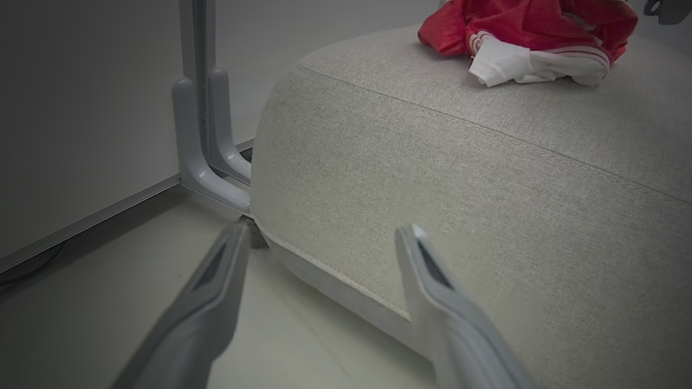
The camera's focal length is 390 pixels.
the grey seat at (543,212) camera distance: 311 millimetres.
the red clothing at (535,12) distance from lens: 367 millimetres.
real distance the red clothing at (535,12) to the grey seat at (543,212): 192 millimetres.
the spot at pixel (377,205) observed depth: 389 millimetres.
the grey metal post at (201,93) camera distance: 651 millimetres.
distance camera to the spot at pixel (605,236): 293 millimetres.
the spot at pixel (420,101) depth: 366 millimetres.
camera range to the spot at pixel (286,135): 434 millimetres.
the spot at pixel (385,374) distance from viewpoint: 494 millimetres.
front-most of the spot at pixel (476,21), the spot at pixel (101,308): The spot at pixel (476,21).
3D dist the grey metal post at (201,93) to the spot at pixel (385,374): 523 millimetres.
